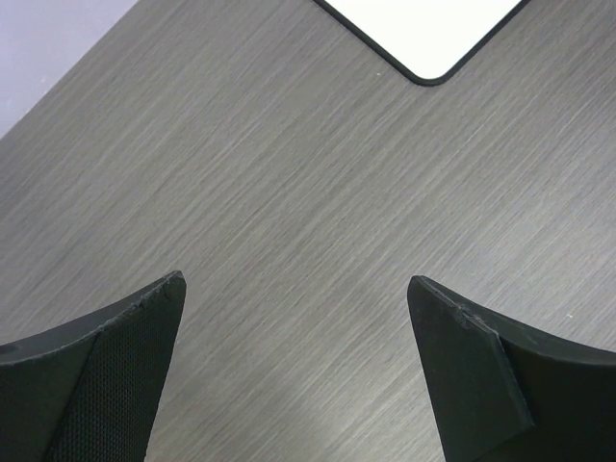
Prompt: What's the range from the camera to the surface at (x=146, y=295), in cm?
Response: 11.6 centimetres from the camera.

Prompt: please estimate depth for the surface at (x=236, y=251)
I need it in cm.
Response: Approximately 35.3 centimetres.

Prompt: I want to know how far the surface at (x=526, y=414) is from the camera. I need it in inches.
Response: It's roughly 2.9 inches from the lens.

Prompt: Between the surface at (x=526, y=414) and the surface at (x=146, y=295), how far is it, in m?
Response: Approximately 0.103 metres.

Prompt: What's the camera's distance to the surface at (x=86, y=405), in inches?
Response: The surface at (x=86, y=405) sits about 3.1 inches away.

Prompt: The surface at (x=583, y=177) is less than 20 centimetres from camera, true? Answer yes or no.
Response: no

